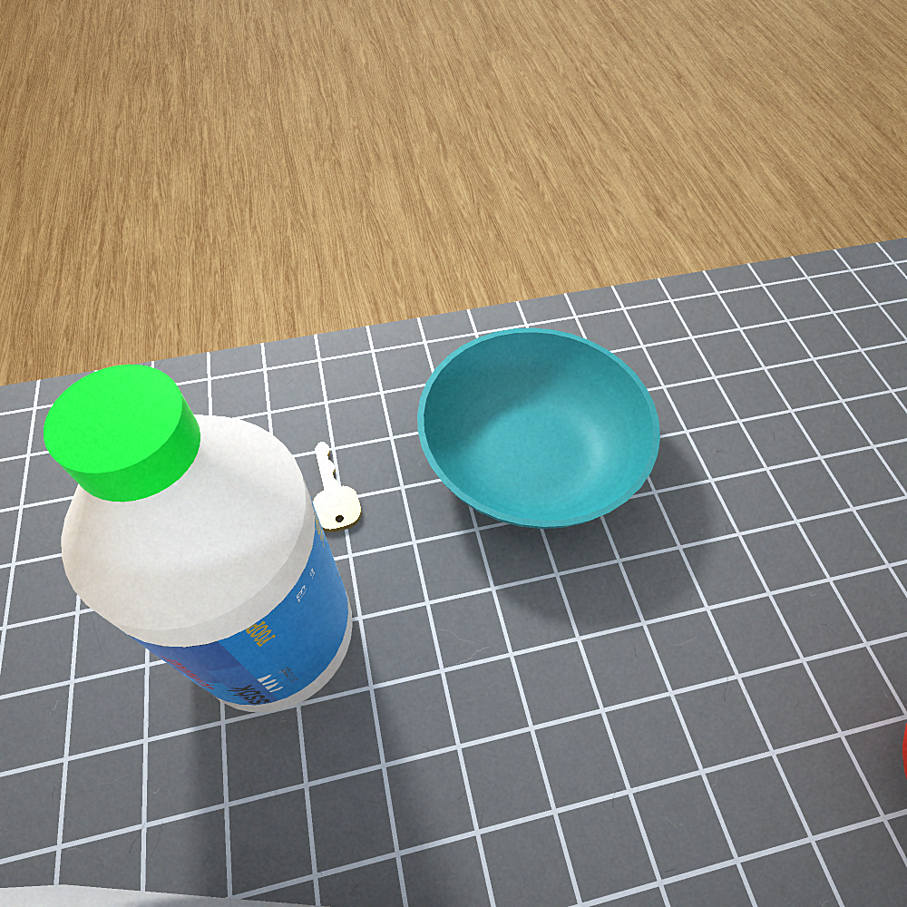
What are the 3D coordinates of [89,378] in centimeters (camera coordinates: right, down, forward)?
(-8.5, -1.7, 15.2)

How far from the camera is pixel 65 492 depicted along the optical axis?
31.3cm

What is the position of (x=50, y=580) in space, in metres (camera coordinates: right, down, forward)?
(-0.180, 0.057, 0.289)

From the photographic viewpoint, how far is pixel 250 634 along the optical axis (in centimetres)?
18.8

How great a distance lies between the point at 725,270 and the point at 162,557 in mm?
365

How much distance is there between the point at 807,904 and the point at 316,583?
0.205 m

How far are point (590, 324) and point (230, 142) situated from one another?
188.0cm

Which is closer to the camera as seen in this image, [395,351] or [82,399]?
[82,399]

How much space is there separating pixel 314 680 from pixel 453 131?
197.8 centimetres

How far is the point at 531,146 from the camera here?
1.895m

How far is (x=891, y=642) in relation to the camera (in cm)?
27.7

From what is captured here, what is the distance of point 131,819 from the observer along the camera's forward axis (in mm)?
240

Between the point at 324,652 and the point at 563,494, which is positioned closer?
the point at 324,652

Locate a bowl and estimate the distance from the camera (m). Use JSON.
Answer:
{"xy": [538, 427], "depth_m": 0.330}

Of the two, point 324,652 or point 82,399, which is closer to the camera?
point 82,399

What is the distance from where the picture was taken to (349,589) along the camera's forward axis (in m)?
0.288

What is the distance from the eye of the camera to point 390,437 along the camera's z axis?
0.331 m

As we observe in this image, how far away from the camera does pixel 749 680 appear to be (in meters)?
0.268
